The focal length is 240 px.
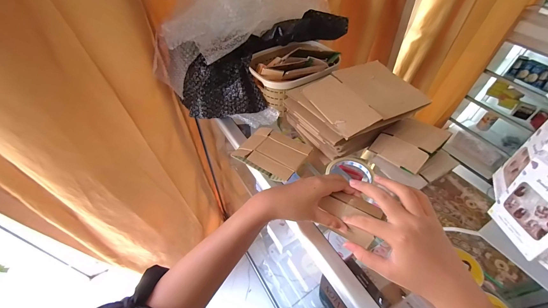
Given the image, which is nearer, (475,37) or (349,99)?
(349,99)

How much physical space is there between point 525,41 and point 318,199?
5.740 ft

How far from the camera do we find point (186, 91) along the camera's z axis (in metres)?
0.65

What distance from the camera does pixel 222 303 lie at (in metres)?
1.25

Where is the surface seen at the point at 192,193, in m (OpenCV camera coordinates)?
(-0.352, 0.173, 1.062)

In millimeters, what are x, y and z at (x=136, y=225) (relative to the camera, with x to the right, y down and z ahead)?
(-452, 236, 805)

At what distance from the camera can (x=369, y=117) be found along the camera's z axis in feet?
1.43

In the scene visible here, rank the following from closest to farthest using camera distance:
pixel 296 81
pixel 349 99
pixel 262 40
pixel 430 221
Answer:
1. pixel 430 221
2. pixel 349 99
3. pixel 296 81
4. pixel 262 40

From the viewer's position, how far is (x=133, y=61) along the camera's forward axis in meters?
0.60

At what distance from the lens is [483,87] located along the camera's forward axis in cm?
164.7

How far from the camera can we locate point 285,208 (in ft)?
1.12

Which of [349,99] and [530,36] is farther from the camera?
[530,36]

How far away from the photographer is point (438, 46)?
1057 millimetres

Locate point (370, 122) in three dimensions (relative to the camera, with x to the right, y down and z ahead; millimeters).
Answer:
(170, -56, 430)

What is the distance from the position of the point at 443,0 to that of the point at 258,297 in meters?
1.52

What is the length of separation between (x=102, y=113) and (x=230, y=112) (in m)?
0.32

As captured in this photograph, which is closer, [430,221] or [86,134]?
[430,221]

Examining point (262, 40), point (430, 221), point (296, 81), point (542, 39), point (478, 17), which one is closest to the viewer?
point (430, 221)

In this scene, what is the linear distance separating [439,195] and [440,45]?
1.04 metres

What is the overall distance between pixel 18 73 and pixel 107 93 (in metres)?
0.16

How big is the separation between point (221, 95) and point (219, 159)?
0.63m

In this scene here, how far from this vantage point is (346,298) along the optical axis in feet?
1.19

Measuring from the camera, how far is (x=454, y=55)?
3.942ft
